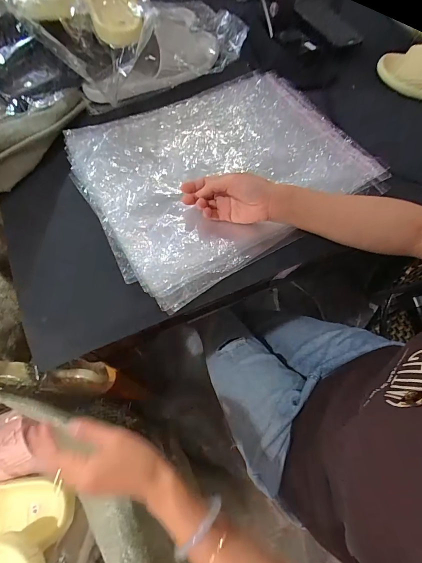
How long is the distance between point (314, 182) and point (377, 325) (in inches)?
26.16

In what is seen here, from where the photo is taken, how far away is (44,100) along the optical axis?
20.31 inches

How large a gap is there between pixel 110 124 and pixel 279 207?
0.321 metres

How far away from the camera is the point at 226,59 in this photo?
2.117ft

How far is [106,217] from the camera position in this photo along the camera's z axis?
44.7 centimetres

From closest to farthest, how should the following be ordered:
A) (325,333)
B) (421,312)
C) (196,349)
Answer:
1. (325,333)
2. (421,312)
3. (196,349)

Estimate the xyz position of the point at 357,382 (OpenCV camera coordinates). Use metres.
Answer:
(0.252, 0.173, 0.531)

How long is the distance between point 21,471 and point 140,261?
1.279 feet

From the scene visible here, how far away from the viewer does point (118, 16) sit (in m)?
0.521

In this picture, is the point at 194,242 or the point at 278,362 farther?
the point at 278,362

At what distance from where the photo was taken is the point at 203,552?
30.0 cm

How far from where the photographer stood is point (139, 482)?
309 mm

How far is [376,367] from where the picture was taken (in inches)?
21.17

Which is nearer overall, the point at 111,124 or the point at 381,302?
the point at 111,124

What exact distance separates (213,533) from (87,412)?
0.358 meters

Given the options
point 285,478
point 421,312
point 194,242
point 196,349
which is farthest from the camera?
point 196,349

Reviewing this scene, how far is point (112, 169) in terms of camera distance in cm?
48.1

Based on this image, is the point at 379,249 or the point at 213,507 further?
the point at 379,249

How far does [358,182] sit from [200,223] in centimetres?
24.5

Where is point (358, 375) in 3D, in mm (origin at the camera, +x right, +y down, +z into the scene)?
(257, 164, 540)

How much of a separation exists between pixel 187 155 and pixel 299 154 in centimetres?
18.0

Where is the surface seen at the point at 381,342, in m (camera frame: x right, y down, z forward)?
(0.320, 0.114, 0.580)

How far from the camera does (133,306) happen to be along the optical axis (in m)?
0.392
